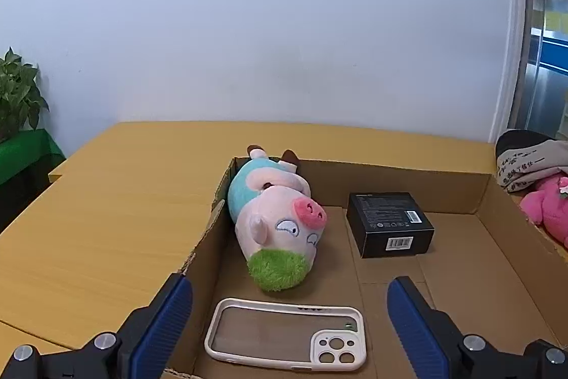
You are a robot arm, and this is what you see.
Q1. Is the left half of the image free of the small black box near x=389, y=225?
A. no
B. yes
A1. B.

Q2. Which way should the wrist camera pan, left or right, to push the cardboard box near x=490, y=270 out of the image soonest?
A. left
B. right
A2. A.

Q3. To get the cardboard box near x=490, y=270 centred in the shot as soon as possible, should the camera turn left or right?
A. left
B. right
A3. B.

